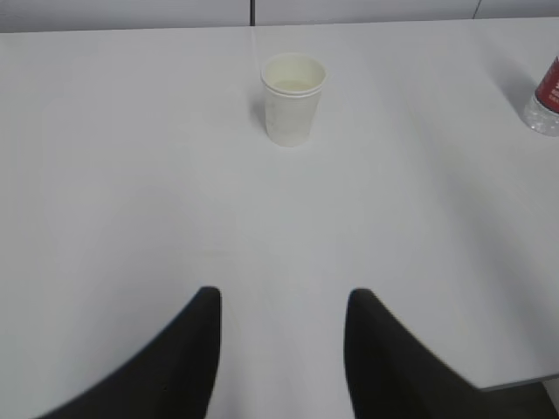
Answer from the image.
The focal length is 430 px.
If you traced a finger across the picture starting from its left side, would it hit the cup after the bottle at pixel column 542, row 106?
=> no
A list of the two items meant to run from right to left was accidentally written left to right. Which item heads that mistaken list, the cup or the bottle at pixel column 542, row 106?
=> the cup
